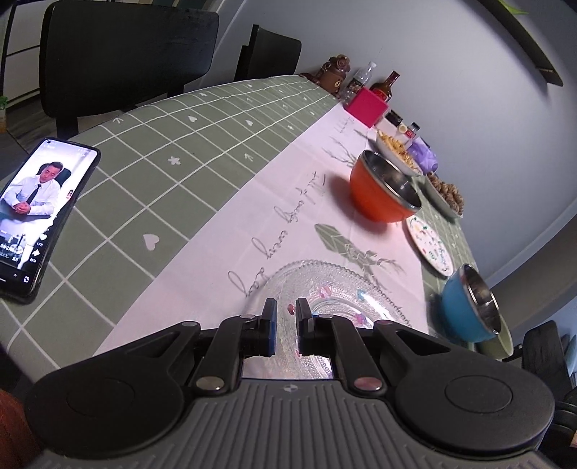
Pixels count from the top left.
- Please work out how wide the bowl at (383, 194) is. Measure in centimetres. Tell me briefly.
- The bowl at (383, 194): about 10.9 centimeters.
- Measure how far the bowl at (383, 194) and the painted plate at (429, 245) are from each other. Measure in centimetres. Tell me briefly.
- Somewhere around 21.3 centimeters.
